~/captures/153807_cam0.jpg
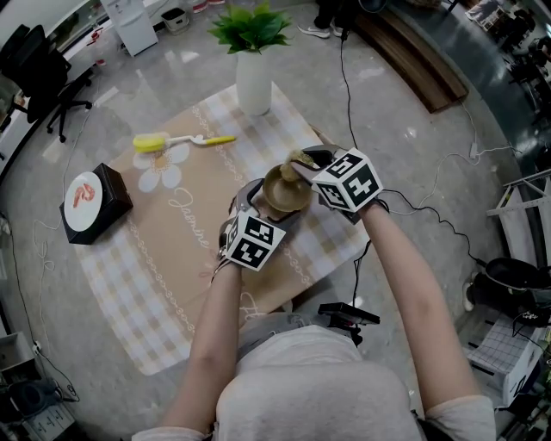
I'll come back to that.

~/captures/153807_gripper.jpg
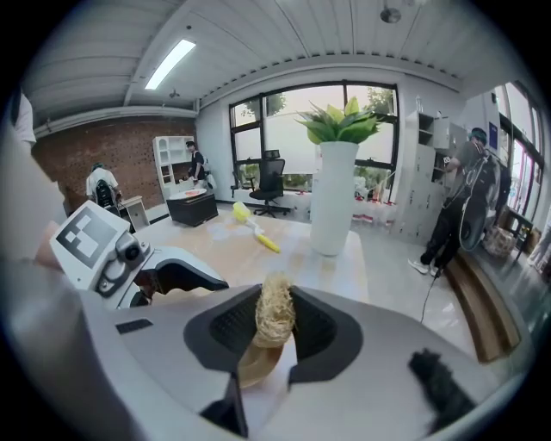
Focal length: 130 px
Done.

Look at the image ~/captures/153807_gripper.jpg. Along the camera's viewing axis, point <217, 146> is 2.8m out.
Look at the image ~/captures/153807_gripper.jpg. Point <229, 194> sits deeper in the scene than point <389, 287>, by 2.3m.
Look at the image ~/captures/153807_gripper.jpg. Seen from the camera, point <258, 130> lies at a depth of 2.6m.
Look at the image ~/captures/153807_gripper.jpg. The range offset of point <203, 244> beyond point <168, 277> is 0.2m.
